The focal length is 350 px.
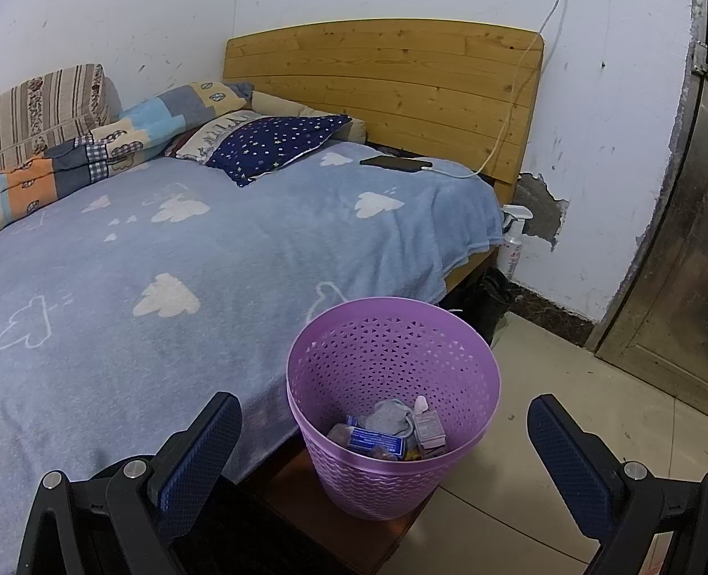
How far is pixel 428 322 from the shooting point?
404 mm

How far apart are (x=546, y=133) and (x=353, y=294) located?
639 mm

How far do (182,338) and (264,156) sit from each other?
56.0cm

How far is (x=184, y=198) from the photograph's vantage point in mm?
667

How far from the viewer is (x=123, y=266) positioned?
0.449 metres

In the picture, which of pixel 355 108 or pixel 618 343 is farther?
pixel 355 108

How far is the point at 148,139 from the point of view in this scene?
0.867 meters

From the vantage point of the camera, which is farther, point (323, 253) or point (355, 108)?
point (355, 108)

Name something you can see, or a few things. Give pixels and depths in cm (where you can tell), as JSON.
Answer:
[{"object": "purple perforated waste basket", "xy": [369, 356], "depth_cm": 43.8}, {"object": "charging cable", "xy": [455, 175]}, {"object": "spray bottle", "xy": [512, 243], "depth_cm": 79.4}, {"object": "wooden headboard", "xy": [386, 75], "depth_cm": 82.9}]

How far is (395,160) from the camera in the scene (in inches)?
29.99

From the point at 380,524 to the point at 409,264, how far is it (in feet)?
1.290

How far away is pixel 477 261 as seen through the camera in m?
0.703

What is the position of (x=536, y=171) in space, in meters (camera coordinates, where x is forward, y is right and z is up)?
(0.745, 0.451, 0.295)

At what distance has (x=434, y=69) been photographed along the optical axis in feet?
2.415

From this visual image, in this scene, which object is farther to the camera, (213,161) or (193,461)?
(213,161)

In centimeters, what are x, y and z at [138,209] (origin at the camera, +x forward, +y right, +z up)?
(62.7, -47.0, 16.9)

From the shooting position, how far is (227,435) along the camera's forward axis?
3.72 inches

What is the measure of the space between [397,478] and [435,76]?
86.9 cm
